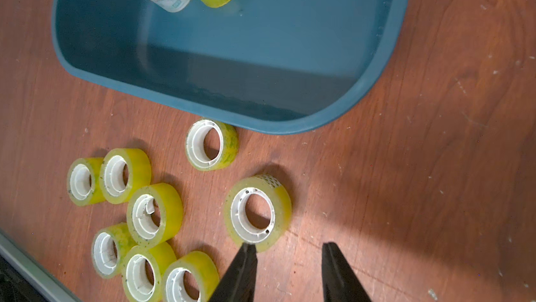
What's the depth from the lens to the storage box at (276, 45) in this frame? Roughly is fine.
166 mm
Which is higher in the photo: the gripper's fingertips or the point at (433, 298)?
The gripper's fingertips
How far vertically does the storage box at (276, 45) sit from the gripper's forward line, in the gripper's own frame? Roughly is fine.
Up: 72 mm
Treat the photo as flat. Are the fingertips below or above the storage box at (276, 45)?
Below
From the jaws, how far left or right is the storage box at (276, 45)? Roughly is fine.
Left: 15 mm
